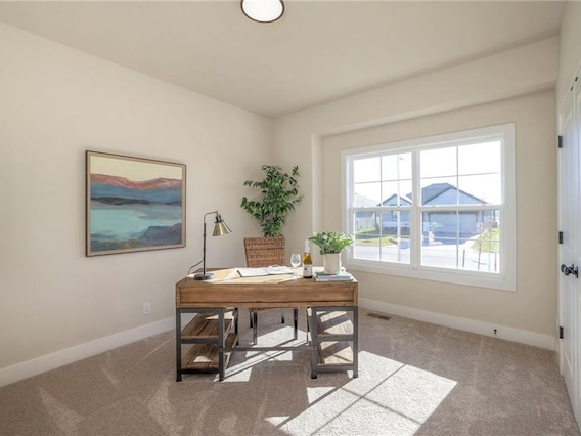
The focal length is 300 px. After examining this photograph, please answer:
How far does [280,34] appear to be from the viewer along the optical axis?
102 inches

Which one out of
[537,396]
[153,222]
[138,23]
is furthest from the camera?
[153,222]

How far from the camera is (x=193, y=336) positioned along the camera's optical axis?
2.44m

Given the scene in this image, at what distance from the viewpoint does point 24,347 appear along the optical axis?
8.39 feet

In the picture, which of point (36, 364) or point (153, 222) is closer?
point (36, 364)

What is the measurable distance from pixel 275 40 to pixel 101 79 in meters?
1.79

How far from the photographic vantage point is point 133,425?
6.29 ft

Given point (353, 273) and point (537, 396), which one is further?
point (353, 273)

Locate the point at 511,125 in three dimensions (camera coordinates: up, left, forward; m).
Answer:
(0.95, -2.28, 3.00)

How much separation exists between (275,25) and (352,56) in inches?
34.5

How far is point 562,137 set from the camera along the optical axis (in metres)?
2.35

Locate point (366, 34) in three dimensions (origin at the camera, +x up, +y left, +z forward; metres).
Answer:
(1.60, -0.67, 2.58)

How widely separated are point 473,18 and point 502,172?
1.56m

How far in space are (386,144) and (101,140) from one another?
3.28 m

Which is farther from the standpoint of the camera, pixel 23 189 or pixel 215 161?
pixel 215 161

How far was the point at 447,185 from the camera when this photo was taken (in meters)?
3.51

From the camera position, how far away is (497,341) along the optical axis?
3010mm

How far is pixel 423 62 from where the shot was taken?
307 centimetres

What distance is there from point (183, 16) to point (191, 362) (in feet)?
9.15

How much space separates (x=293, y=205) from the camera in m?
4.63

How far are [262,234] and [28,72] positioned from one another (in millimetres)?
3162

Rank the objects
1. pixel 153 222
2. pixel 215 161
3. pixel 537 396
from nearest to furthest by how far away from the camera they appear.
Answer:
pixel 537 396 < pixel 153 222 < pixel 215 161

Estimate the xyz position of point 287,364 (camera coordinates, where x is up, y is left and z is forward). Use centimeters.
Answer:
(-130, 2, 264)
